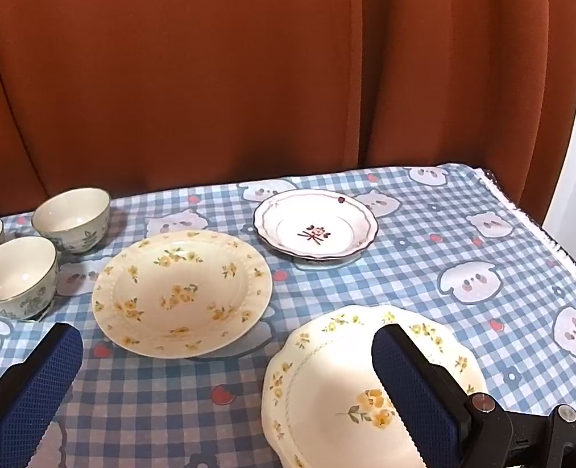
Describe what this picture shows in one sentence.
Several patterned plates and bowls sit on a blue and white checked cloth in front of a reddish-brown curtain, with dark gripper fingers at the lower edges.
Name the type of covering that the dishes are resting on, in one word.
Tablecloth
I'd like to know the distance between the spot at 311,249 and the red motif at 314,230. Give it in inches. Round it. Answer in JSON.
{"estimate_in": 2}
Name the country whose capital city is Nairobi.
Kenya
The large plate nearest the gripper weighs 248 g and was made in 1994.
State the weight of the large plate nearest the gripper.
248 g
How far is the spot at 429,168 located from the spot at 377,289? Give it in inches. Round it. Answer in JSON.
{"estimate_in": 15}
